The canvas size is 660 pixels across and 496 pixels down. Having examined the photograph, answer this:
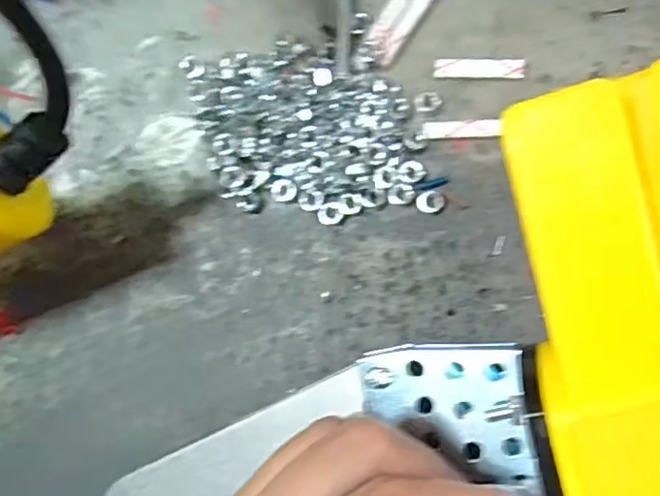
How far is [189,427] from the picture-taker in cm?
21.1

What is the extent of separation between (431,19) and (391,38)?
14 mm

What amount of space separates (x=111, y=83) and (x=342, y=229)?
0.091 metres

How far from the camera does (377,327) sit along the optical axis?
19.5 centimetres

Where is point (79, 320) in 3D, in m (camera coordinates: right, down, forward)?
(-0.079, 0.025, 0.221)

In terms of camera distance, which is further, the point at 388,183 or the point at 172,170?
the point at 172,170

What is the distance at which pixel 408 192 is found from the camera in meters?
0.195

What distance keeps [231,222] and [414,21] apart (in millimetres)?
86

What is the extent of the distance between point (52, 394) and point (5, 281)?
40mm

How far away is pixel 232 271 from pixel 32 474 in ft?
0.310

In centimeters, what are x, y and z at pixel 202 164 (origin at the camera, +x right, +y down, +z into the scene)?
(-3.9, -2.6, 21.7)

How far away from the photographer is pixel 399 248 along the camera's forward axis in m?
0.196

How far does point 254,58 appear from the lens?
0.212 m

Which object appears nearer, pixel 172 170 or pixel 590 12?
pixel 590 12

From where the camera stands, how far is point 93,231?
22.4 centimetres

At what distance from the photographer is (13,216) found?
6.88 inches

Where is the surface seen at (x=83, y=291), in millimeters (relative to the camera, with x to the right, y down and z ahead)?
(-78, 15, 223)

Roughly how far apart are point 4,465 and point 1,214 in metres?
0.098

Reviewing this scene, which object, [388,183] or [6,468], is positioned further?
[6,468]

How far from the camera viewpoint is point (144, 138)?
225mm

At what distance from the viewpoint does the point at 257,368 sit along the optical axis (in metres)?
0.205
